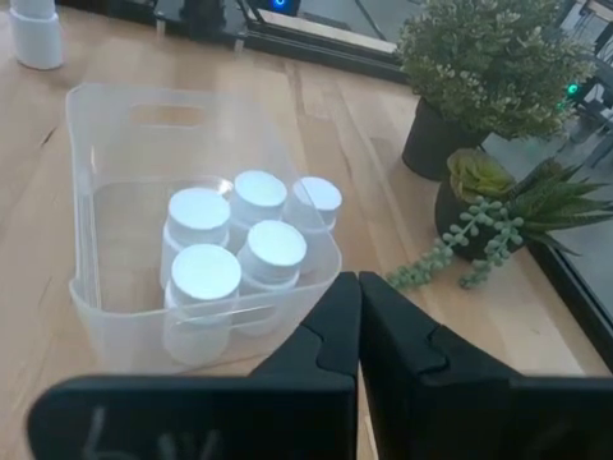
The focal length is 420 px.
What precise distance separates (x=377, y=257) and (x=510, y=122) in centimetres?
18.1

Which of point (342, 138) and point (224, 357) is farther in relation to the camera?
point (342, 138)

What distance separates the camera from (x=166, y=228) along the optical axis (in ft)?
0.812

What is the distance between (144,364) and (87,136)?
184mm

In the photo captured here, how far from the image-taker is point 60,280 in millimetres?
269

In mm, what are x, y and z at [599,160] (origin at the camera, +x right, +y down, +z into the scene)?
(2379, -565, 3298)

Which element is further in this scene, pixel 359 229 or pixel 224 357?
pixel 359 229

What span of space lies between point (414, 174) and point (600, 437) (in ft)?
1.569

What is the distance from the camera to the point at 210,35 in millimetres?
589

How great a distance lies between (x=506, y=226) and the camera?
0.352 m

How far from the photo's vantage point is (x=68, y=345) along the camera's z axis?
241 mm

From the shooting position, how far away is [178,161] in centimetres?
36.0

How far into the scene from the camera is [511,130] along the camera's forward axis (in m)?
0.389

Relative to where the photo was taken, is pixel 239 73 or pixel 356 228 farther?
pixel 239 73

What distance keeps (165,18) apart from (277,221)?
17.63 inches

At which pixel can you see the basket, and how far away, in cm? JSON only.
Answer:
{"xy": [124, 116], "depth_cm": 31.8}

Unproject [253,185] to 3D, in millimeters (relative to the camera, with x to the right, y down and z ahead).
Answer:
(-35, -29, 275)

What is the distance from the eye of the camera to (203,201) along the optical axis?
25.2cm
